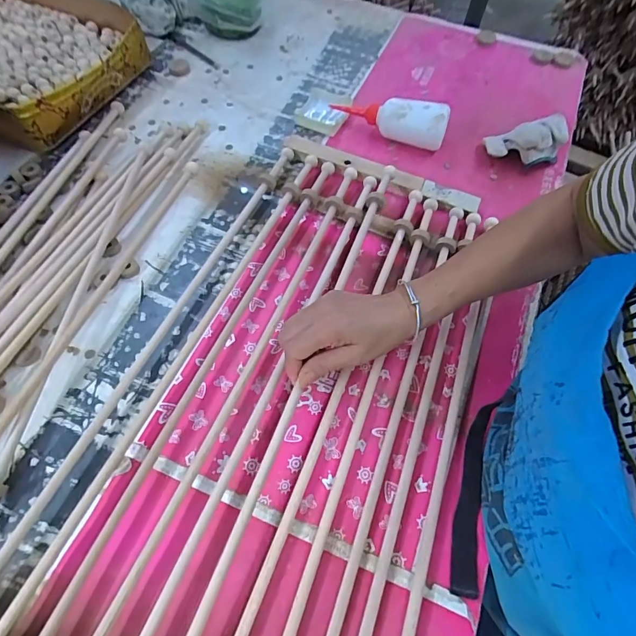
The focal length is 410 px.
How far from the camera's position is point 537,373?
299 mm

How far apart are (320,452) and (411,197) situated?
0.353 m

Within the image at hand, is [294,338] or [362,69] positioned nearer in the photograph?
[294,338]

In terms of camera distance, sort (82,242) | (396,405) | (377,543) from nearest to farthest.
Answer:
(377,543) → (396,405) → (82,242)

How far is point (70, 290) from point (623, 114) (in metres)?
1.683

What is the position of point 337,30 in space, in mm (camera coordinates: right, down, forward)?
(36, -542, 779)

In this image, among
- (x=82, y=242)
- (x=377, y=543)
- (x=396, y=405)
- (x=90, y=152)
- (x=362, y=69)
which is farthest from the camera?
(x=362, y=69)

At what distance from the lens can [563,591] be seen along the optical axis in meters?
0.253

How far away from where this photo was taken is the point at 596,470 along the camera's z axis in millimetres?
215

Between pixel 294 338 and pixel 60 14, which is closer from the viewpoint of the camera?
pixel 294 338

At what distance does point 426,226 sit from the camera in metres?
0.546

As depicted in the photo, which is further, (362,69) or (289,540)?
(362,69)

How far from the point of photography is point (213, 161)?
600mm

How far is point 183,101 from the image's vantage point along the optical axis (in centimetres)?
67.1

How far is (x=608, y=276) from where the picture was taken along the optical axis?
0.907ft

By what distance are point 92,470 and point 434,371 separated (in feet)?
1.185

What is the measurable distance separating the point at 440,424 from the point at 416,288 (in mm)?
145

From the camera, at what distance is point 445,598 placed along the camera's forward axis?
0.352m

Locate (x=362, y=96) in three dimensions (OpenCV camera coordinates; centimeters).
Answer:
(7.2, -36.0, 67.0)

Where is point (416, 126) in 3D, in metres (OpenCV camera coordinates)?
(0.144, -0.279, 0.600)

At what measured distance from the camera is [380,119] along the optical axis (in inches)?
23.72

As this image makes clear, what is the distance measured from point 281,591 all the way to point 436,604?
0.438 feet

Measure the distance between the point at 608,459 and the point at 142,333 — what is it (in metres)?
0.443
